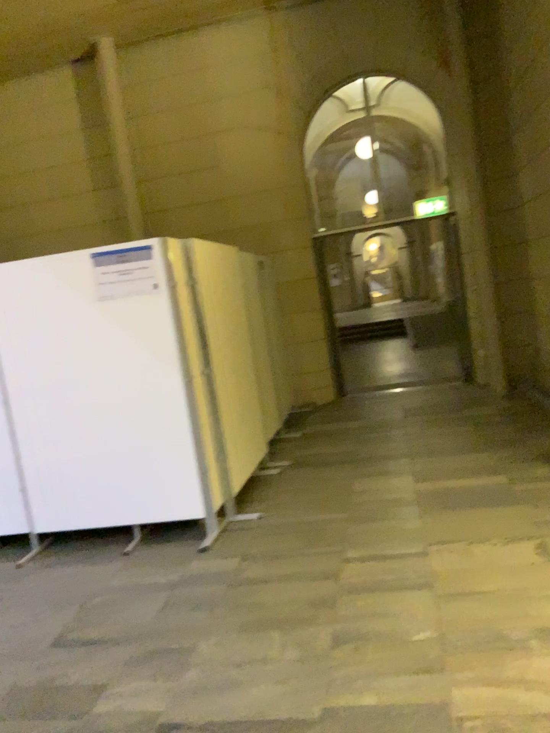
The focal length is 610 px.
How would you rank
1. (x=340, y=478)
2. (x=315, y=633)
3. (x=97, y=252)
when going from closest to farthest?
(x=315, y=633) → (x=97, y=252) → (x=340, y=478)

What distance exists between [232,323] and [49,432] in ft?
5.08

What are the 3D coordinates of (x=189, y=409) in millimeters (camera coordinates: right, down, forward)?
(-539, 325, 3895)

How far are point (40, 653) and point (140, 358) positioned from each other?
1732 mm

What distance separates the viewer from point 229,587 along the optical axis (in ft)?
10.5

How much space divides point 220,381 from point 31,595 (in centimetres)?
178

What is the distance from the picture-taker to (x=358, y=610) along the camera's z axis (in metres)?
2.77

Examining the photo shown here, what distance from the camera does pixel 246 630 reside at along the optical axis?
9.04 ft

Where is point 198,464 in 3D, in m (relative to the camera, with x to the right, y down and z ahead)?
(-0.49, 0.68, 3.93)

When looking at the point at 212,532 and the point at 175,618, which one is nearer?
the point at 175,618

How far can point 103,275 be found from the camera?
12.5 feet

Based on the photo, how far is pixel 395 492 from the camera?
4.18 m

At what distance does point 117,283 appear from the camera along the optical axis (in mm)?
3816

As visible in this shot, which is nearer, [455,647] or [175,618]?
[455,647]

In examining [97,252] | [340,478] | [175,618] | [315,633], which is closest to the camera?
[315,633]

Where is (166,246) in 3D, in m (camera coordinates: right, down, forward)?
(-0.68, -0.71, 3.88)

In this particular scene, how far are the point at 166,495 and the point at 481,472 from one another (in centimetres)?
219

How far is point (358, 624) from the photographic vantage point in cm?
265

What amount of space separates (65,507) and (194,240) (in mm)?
2030

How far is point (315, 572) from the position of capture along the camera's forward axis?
3195 mm

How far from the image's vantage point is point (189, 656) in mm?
2631

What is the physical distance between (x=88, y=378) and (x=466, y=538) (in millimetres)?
2472

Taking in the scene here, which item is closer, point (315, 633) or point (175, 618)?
point (315, 633)
